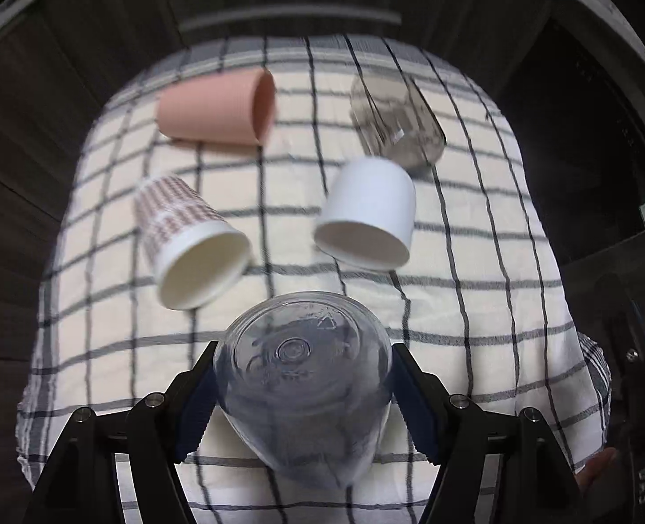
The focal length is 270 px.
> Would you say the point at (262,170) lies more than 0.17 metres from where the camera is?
yes
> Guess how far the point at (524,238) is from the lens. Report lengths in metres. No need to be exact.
0.24 metres
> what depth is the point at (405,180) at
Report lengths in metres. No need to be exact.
0.18 metres
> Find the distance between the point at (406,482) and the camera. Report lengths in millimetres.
168 millimetres
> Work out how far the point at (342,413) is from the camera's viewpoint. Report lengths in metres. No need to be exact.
0.08 metres
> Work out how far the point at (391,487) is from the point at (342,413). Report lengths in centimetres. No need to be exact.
17 centimetres
